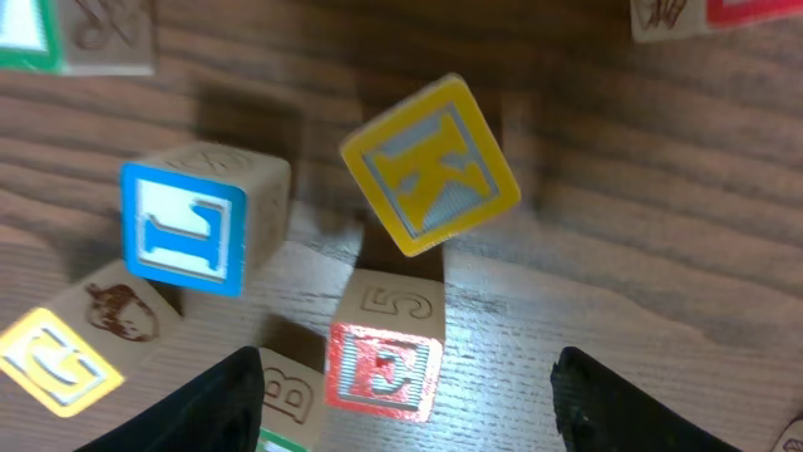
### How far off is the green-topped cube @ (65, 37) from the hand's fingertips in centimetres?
10.2

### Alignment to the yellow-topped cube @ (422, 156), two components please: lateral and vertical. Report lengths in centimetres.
right by 0.5; up by 4.7

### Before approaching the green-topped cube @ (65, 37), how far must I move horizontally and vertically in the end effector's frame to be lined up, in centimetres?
left by 7.0; up by 7.0

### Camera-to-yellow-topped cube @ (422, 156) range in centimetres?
8.6

